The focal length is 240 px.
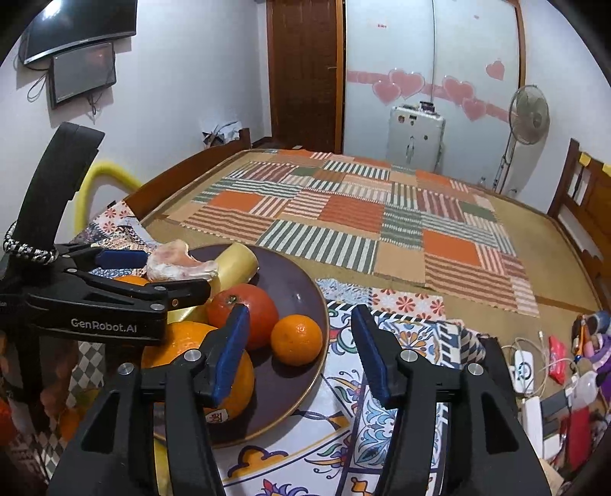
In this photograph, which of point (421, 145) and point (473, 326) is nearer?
point (473, 326)

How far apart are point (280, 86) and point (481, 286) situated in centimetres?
263.3

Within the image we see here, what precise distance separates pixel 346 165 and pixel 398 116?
687mm

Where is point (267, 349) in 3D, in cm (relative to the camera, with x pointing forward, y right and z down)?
(16.2, -2.2, 7.0)

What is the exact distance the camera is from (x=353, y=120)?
1.66 metres

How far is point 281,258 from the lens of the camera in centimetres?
22.2

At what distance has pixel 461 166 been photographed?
4.918ft

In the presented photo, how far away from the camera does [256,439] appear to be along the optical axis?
0.12 m

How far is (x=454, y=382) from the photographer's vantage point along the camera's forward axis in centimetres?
6.1

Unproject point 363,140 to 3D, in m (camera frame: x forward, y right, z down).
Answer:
(1.738, 0.532, -0.927)

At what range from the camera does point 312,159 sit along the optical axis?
1.06 m

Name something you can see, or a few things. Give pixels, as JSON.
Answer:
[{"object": "curved black handle", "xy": [57, 183]}, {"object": "braided black-and-white cord", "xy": [29, 250]}]

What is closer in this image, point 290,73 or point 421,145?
point 421,145

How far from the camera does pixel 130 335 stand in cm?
8.5

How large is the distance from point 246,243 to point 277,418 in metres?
0.50

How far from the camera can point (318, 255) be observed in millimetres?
545

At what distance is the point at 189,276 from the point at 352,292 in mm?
358

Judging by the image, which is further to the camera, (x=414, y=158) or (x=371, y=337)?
(x=414, y=158)
